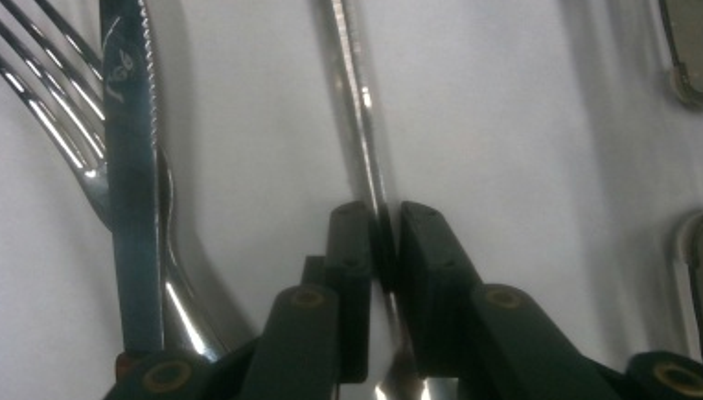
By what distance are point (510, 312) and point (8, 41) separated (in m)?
0.133

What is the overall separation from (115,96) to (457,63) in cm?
8.6

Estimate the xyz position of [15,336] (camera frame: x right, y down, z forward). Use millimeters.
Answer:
(-95, 39, 111)

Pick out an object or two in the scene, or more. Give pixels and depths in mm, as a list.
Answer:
- spoon [354,104]: 107 mm

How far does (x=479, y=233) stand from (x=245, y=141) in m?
0.069

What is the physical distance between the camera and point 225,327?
11.2 centimetres

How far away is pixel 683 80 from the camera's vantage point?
0.104 m

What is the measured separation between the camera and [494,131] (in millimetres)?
109

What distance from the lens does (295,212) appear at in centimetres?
11.0

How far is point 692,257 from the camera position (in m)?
0.110

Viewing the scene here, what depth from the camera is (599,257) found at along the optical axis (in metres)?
0.113

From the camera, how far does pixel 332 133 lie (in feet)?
0.353

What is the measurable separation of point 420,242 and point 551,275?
0.188 ft

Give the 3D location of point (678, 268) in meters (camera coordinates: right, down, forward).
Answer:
(0.093, 0.019, 0.113)

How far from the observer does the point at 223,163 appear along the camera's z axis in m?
0.108
